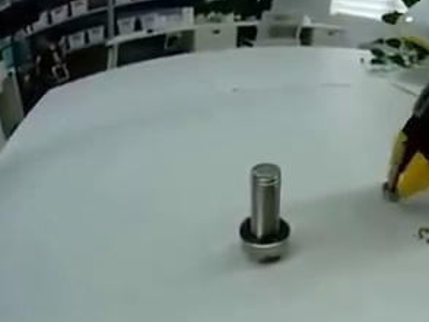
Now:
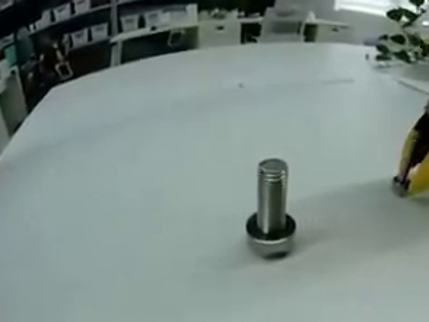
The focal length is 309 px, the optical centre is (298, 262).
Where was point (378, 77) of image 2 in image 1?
[373, 81]
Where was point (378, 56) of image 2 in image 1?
[373, 59]
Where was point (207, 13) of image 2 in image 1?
[204, 17]
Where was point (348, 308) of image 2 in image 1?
[341, 311]
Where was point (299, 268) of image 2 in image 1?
[294, 272]
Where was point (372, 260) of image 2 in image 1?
[366, 263]
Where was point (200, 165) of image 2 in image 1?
[195, 169]
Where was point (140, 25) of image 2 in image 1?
[137, 28]
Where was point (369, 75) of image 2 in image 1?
[364, 78]
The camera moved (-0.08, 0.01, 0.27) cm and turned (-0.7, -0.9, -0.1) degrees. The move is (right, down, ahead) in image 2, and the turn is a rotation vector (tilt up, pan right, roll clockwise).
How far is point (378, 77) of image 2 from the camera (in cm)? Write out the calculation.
Same point in image 1: (373, 81)
Lens distortion: too large to triangulate
Depth by eye ≈ 65.5 cm
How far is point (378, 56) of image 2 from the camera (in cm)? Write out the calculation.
Same point in image 1: (373, 59)
Lens distortion: too large to triangulate
Depth by eye ≈ 69.9 cm
